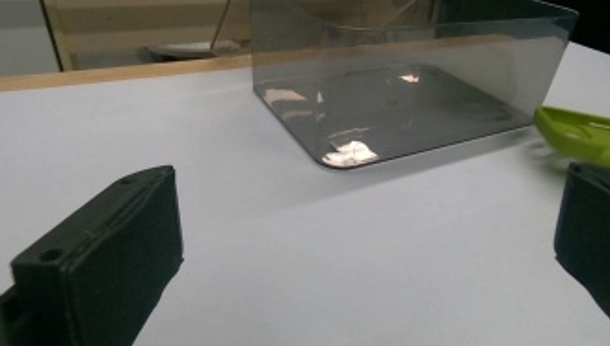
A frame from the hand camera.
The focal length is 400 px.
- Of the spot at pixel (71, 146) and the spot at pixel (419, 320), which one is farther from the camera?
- The spot at pixel (71, 146)
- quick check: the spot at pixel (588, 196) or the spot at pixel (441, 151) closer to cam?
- The spot at pixel (588, 196)
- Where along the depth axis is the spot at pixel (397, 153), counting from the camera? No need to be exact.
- 29 cm
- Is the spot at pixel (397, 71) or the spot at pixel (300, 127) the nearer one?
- The spot at pixel (397, 71)
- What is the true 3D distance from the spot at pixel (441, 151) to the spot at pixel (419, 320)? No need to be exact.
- 16 cm
